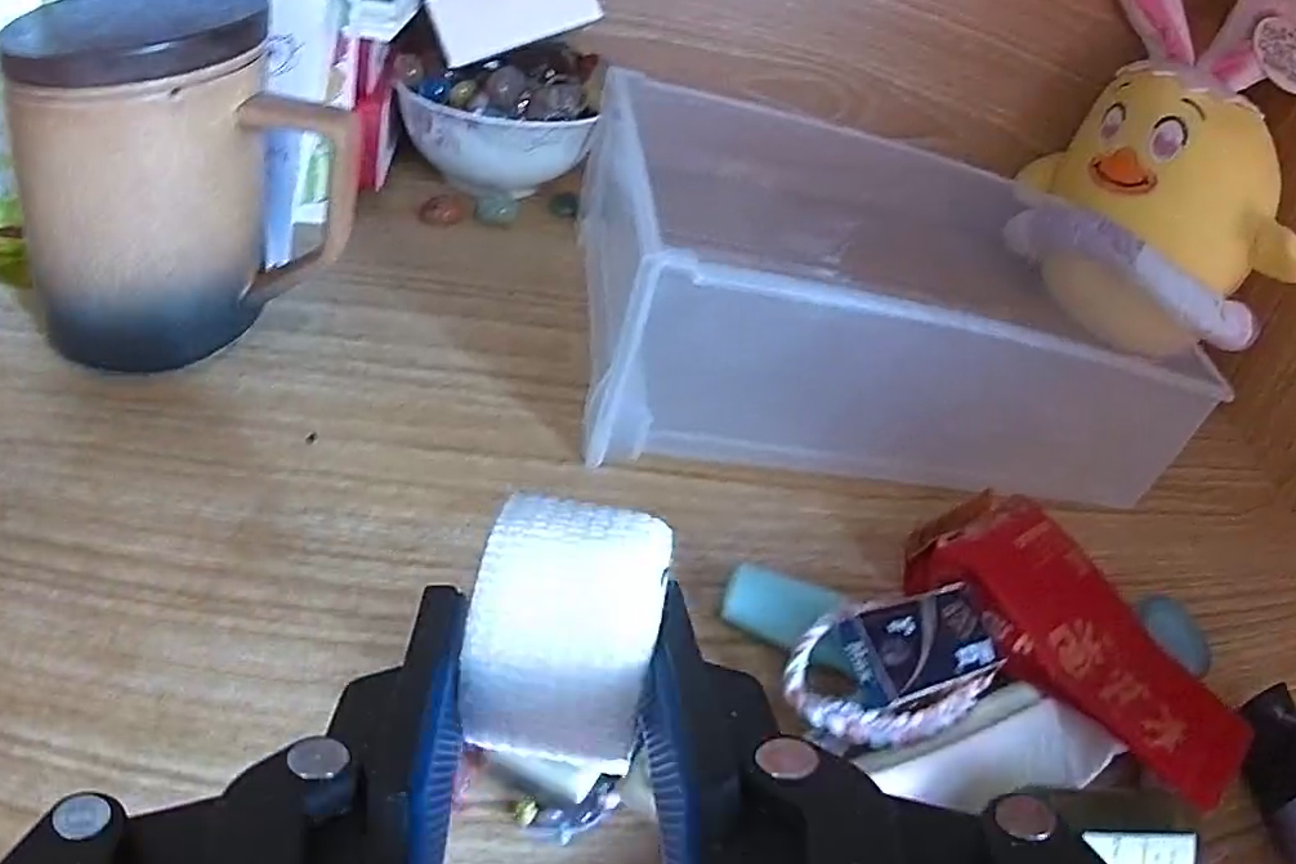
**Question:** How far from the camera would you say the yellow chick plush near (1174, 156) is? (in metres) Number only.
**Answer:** 0.312

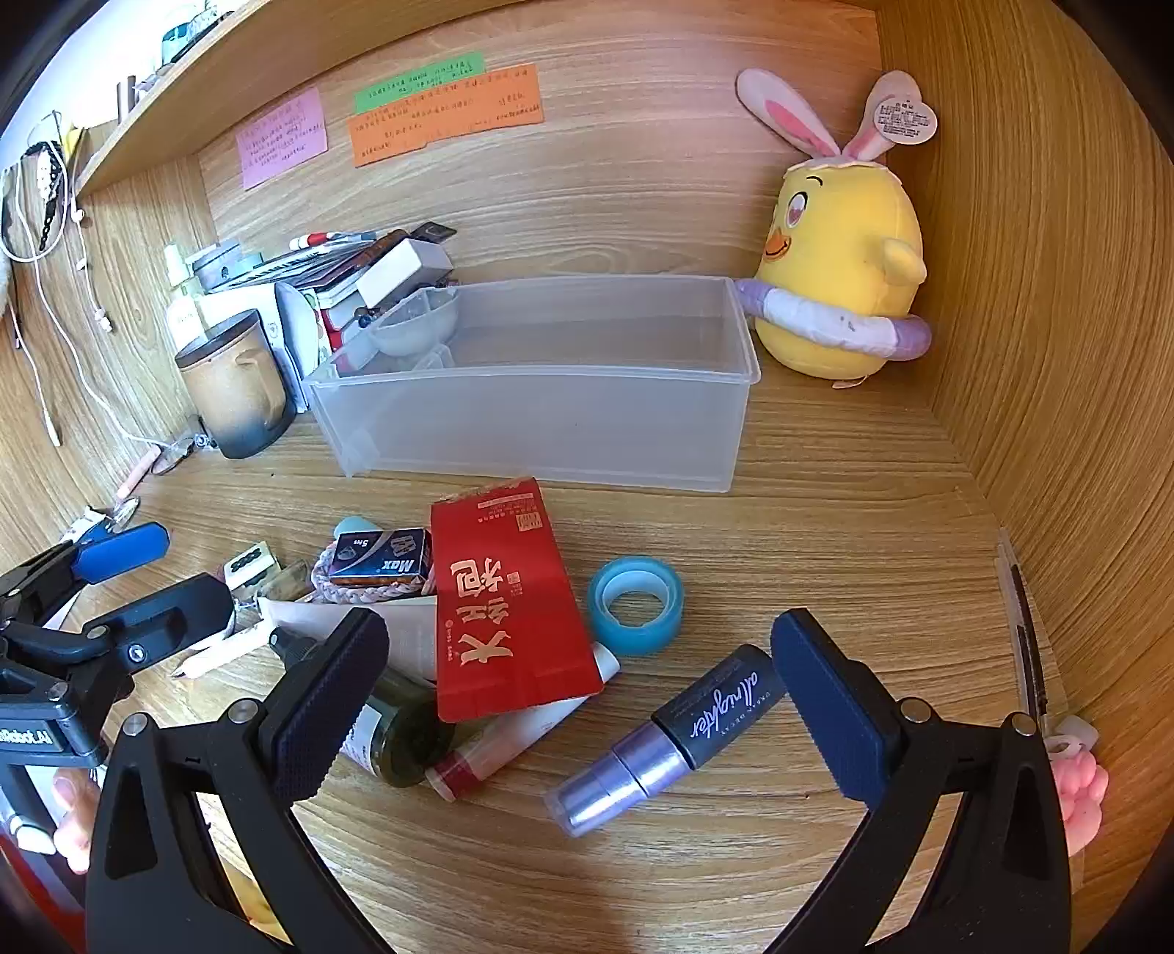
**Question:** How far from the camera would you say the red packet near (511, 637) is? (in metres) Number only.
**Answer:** 0.153

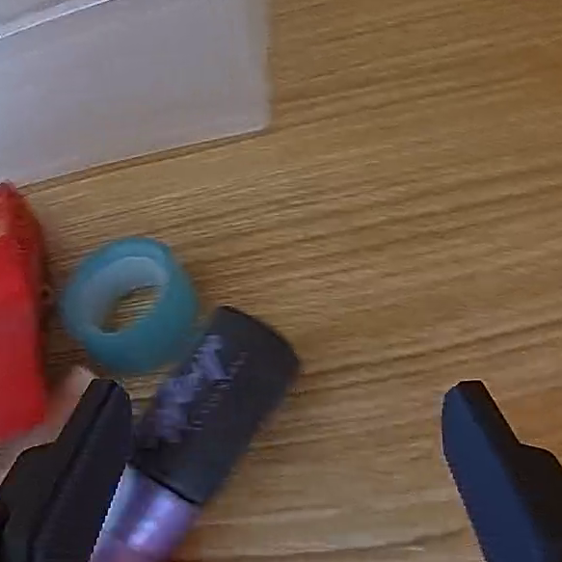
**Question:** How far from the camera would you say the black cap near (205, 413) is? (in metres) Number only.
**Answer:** 0.120

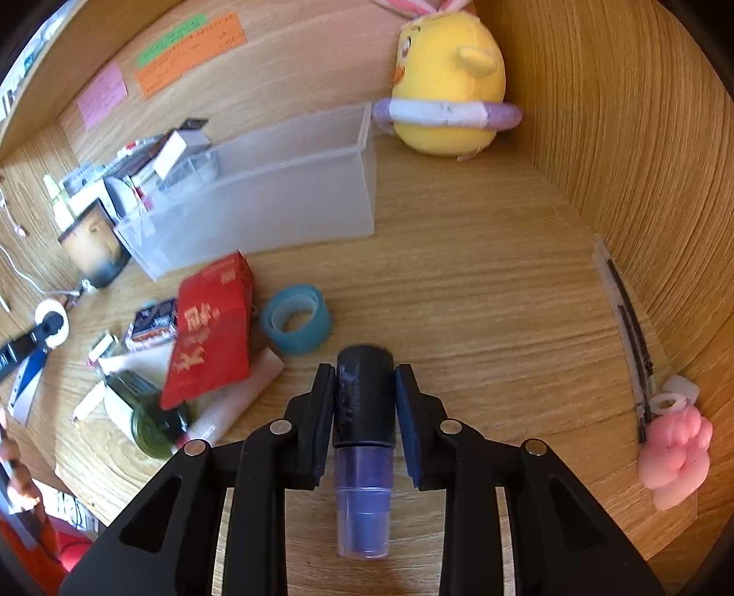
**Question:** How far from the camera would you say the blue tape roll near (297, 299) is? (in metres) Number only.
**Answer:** 0.166

